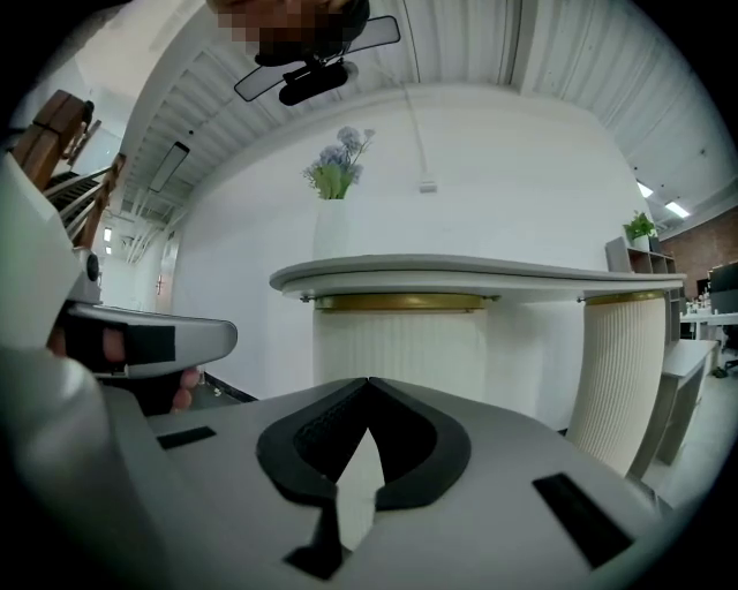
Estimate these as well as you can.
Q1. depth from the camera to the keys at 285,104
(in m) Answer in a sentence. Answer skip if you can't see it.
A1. skip

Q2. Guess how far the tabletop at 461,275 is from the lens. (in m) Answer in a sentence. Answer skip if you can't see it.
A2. Its depth is about 0.171 metres.

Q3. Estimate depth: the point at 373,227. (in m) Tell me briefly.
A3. 0.840 metres or so.

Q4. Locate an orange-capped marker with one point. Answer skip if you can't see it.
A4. skip

